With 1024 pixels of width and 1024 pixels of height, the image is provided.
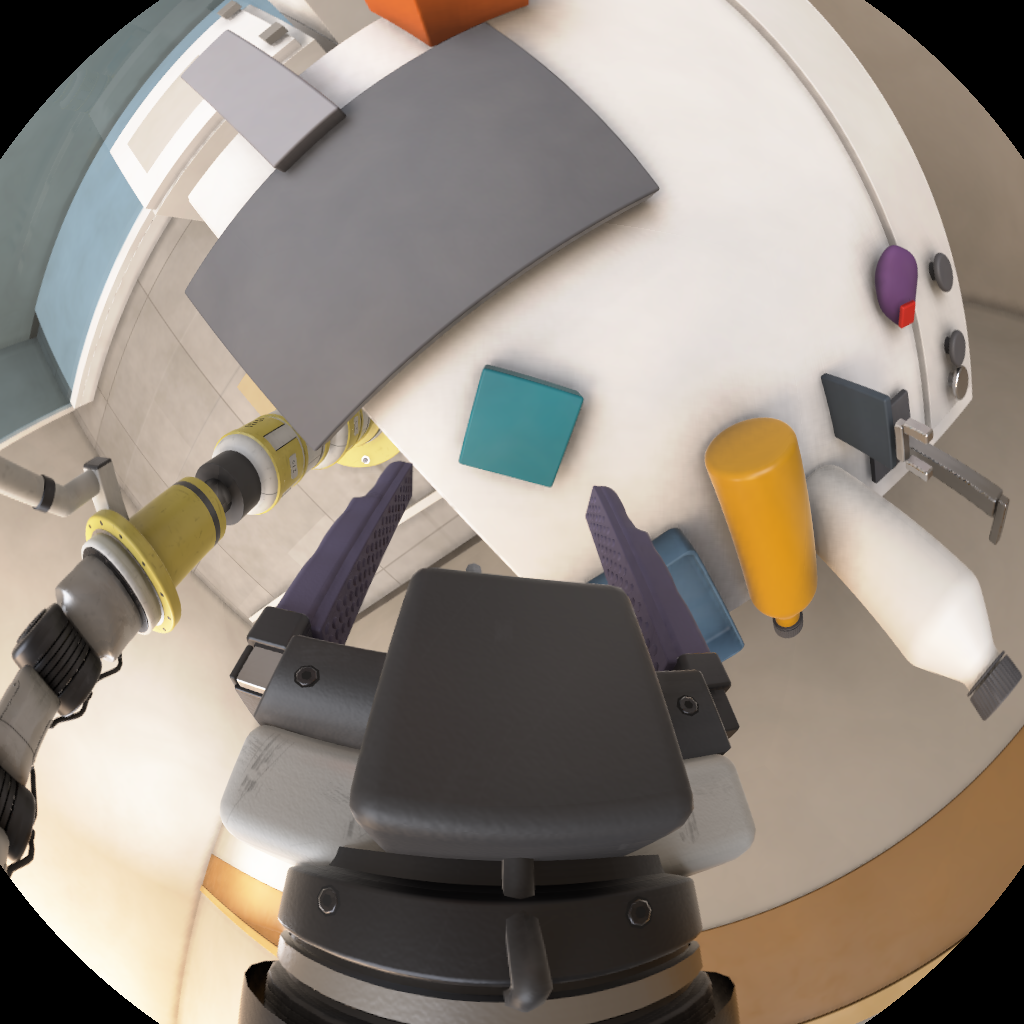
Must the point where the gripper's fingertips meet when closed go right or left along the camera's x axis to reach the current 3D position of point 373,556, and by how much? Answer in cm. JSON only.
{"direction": "left", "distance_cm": 3.9}

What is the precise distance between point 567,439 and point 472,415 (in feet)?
0.19

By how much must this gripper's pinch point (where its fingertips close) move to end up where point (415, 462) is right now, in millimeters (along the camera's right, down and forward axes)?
(-60, -23, 76)

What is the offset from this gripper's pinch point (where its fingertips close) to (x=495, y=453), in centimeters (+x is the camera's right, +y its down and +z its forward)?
(-0.5, -2.5, 5.1)

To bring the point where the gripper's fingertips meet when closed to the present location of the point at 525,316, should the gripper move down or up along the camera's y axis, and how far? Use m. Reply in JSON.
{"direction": "up", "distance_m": 0.105}

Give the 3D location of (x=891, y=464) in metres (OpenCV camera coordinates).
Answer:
(0.270, -0.034, 0.167)

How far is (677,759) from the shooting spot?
1.12 inches

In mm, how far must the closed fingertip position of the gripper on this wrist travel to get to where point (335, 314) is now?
138

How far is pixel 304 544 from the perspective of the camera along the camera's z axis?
1298 mm

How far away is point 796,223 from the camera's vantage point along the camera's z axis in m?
0.15

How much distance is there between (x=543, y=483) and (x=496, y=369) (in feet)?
0.24

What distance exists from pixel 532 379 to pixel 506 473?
58 millimetres

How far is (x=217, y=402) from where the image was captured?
1.01m

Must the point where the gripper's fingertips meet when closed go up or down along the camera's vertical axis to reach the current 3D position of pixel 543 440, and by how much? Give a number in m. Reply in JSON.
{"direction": "up", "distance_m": 0.032}

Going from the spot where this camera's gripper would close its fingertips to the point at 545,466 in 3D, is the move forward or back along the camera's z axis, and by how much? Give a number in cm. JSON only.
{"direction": "forward", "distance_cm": 5.5}

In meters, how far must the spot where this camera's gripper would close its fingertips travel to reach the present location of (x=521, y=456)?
0.06

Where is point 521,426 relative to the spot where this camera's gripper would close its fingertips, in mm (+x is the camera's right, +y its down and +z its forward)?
(10, -39, 43)

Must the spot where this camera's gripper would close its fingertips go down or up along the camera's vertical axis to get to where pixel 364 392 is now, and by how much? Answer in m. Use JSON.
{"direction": "up", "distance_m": 0.059}

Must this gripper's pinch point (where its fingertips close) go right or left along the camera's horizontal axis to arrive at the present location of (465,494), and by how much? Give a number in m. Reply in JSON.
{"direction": "left", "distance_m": 0.027}

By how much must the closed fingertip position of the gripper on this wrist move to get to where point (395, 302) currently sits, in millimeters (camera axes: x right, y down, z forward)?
(-58, -102, 4)
